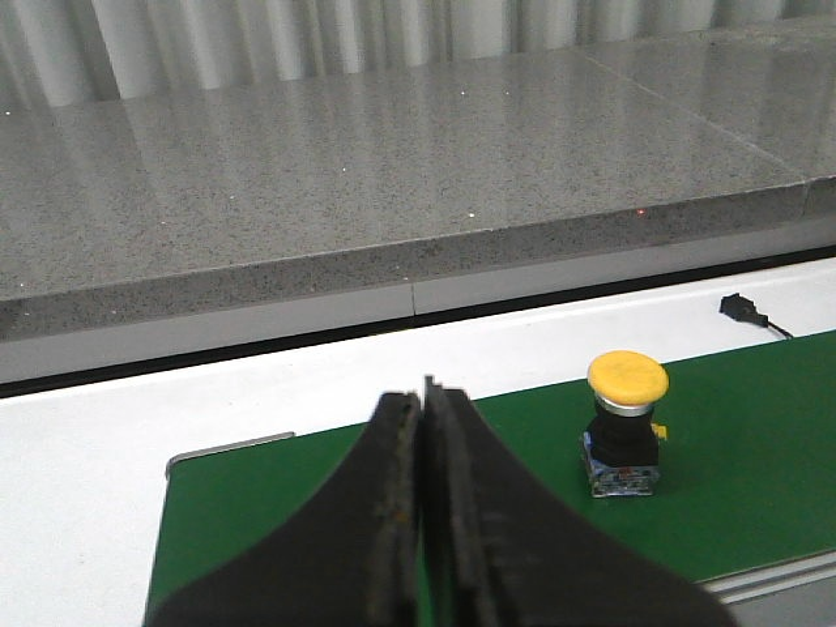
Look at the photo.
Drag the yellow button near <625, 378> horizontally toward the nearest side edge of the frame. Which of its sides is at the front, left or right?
Right.
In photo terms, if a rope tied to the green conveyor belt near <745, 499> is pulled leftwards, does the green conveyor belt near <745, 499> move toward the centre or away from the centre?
Toward the centre.
